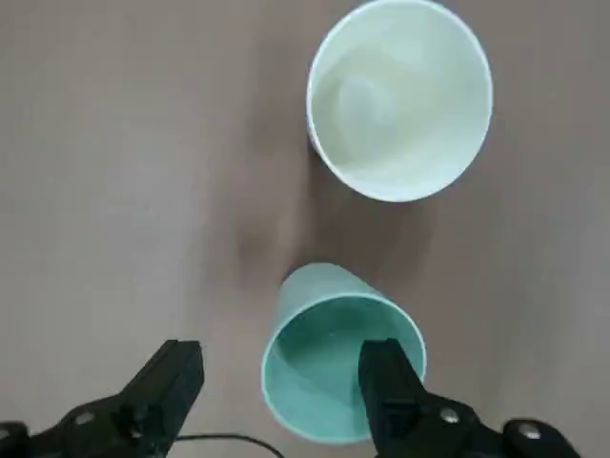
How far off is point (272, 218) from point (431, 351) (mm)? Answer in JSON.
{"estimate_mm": 150}

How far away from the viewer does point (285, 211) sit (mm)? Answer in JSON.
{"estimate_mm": 232}

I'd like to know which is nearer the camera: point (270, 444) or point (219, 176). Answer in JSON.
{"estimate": "point (219, 176)"}

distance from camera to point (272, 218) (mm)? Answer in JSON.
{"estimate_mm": 232}

